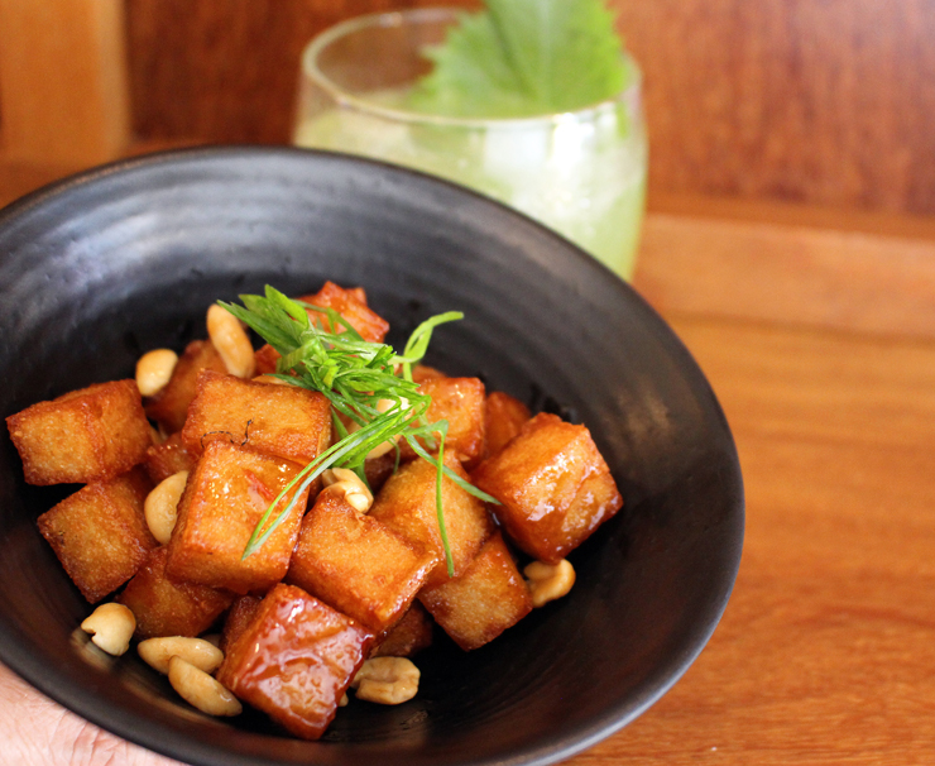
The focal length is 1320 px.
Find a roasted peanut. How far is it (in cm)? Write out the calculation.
Location: (181, 650)
Edges: (137, 649), (223, 656)
Size in the image = √((223 - 137)² + (656 - 649)²) = 86 px
Physical size ≈ 1.5 cm
Depth = focal length · physical size / size in the image = 1320 · 1.5 / 86 = 23.0 cm
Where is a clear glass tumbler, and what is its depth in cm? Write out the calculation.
Location: (478, 151)
Edges: (303, 60), (642, 204)
Size in the image = √((642 - 303)² + (204 - 60)²) = 368 px
Physical size ≈ 10.1 cm
Depth = focal length · physical size / size in the image = 1320 · 10.1 / 368 = 36.2 cm
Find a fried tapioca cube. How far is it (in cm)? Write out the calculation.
Location: (296, 660)
Edges: (267, 713), (326, 604)
Size in the image = √((326 - 267)² + (713 - 604)²) = 124 px
Physical size ≈ 2.1 cm
Depth = focal length · physical size / size in the image = 1320 · 2.1 / 124 = 22.4 cm
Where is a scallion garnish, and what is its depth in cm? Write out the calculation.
Location: (349, 395)
Edges: (268, 286), (452, 574)
Size in the image = √((452 - 268)² + (574 - 286)²) = 342 px
Physical size ≈ 6.7 cm
Depth = focal length · physical size / size in the image = 1320 · 6.7 / 342 = 25.9 cm
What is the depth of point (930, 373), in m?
0.431
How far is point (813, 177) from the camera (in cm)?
50.7
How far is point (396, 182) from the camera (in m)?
0.306
